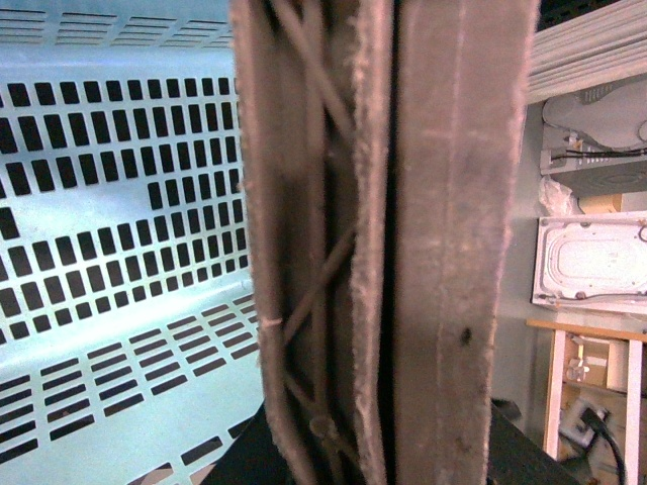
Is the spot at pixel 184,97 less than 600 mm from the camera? yes
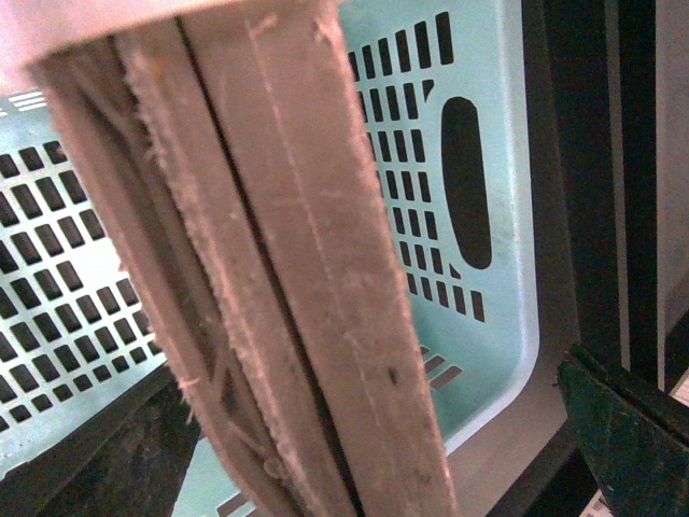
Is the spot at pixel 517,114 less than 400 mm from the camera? yes
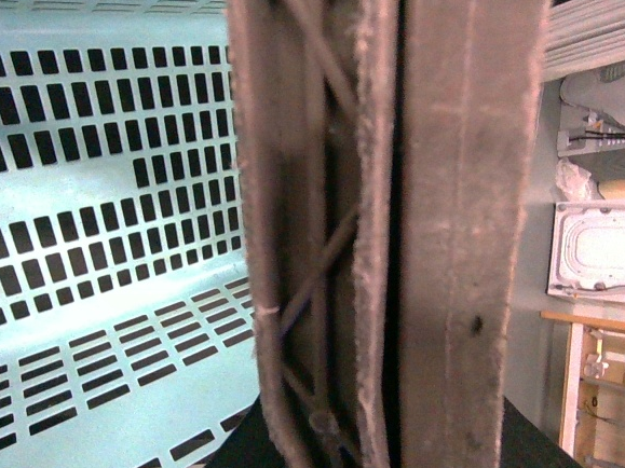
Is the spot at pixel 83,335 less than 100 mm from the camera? no
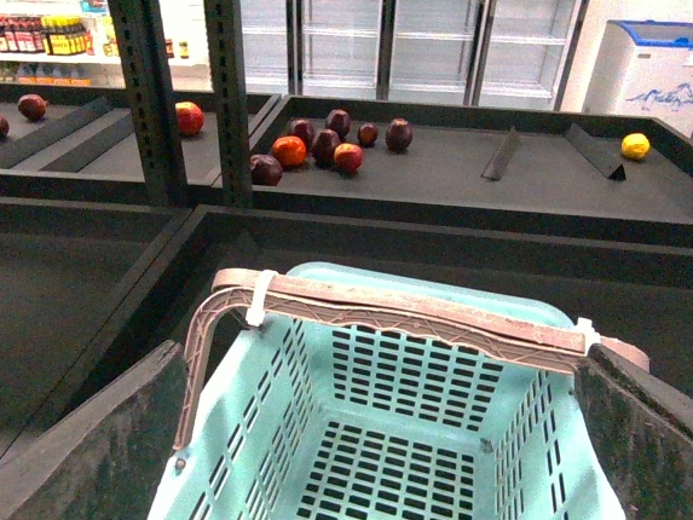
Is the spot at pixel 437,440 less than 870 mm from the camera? yes
